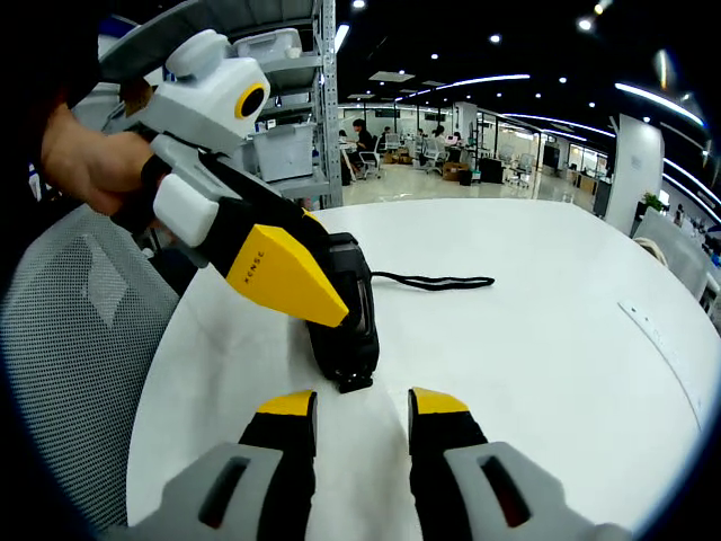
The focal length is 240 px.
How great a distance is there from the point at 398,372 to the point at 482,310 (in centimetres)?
11.0

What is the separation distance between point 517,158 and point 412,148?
2.600 metres

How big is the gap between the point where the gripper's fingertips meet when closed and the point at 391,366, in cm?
4.6

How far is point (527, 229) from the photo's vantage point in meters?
0.386

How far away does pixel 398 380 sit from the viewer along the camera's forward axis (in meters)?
0.158

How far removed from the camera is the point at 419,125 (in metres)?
5.197

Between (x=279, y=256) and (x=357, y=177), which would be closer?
(x=279, y=256)

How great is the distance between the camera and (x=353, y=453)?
0.114 m

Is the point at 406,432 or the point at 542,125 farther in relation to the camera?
the point at 542,125

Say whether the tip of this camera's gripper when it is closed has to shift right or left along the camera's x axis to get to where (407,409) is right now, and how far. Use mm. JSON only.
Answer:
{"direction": "right", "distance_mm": 24}

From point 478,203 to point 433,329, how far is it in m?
0.445

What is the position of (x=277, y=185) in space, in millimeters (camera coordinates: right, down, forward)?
(-380, -406, 937)

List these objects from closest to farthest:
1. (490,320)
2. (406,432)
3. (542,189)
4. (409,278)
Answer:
1. (406,432)
2. (490,320)
3. (409,278)
4. (542,189)

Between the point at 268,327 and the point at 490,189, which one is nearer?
the point at 268,327

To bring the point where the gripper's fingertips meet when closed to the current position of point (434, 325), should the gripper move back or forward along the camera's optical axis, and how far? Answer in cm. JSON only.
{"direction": "forward", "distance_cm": 7.6}

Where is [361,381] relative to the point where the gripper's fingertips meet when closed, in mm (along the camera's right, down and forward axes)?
(-6, 7, 24)

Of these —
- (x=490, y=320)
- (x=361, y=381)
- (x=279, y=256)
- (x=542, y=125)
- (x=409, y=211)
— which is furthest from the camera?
(x=542, y=125)

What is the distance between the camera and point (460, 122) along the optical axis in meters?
4.723

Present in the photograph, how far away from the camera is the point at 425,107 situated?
5045 millimetres

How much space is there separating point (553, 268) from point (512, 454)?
0.326 m

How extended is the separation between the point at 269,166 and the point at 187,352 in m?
1.013

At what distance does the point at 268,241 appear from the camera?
7.9 cm

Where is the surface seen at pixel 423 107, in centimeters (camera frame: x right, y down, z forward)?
(157.0, -459.1, 507.1)

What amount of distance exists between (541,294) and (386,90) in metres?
6.771

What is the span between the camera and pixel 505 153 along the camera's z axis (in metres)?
4.336

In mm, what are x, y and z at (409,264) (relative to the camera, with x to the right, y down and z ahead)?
(55, -17, 288)

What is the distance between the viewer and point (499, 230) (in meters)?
0.376
